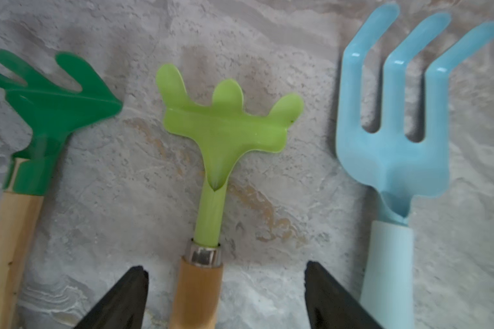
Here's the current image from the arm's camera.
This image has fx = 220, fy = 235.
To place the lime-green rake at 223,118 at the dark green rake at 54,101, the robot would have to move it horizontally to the left in the image.
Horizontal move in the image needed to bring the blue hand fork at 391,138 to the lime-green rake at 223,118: left.
